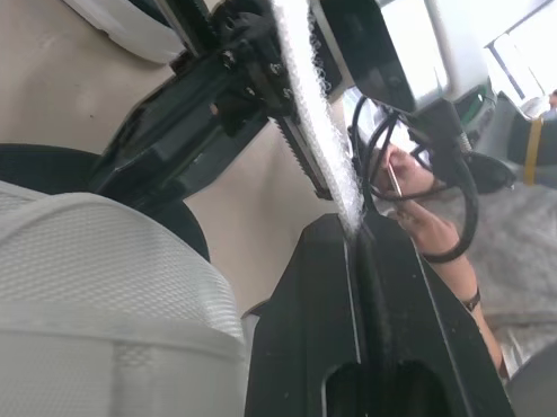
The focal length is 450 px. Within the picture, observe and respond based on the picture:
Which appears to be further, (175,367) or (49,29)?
(49,29)

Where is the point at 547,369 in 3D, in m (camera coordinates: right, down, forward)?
(0.157, 0.094, 0.248)

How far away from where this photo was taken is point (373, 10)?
113 mm

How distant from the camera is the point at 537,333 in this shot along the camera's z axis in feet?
2.552

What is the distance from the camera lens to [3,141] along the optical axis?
165mm

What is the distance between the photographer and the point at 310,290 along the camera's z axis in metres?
0.066

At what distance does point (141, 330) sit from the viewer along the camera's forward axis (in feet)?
0.337

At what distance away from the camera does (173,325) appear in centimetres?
10.9

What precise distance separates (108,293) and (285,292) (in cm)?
5.5

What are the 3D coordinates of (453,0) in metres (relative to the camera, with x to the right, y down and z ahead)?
(0.046, -0.055, 0.114)

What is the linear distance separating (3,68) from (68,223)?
4.34 inches

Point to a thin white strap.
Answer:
(297, 76)

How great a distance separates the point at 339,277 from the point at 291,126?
0.365ft

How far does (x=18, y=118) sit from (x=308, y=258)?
0.151m

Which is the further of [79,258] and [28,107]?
[28,107]

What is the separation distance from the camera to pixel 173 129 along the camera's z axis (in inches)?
5.70

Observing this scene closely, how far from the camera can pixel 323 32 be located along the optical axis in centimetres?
15.5
